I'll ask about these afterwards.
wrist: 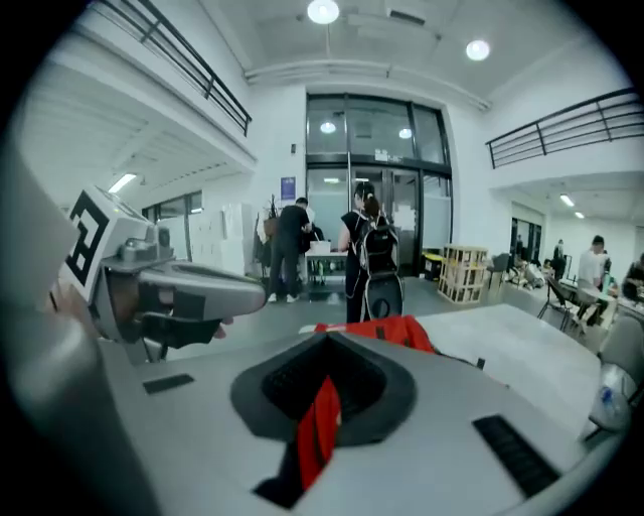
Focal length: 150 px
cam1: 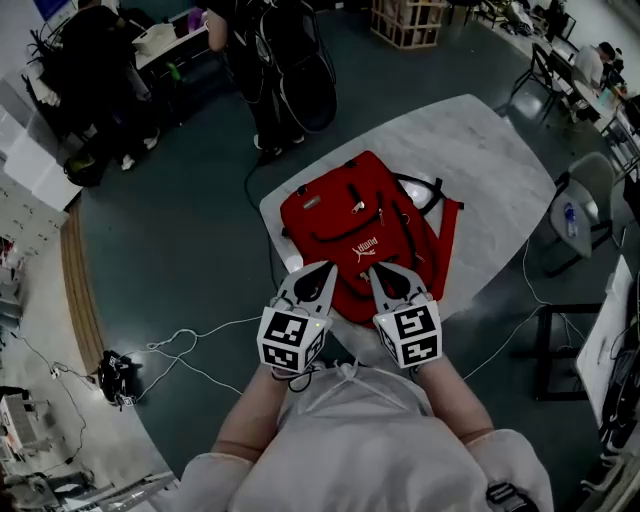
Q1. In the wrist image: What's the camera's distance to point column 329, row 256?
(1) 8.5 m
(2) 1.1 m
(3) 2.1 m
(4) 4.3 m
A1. (3)

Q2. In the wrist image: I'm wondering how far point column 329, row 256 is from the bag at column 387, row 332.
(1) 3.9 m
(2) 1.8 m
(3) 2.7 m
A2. (2)

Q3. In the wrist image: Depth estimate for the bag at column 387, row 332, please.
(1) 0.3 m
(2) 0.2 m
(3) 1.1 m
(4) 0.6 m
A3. (1)

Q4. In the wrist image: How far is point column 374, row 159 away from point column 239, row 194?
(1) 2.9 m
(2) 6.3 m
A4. (1)

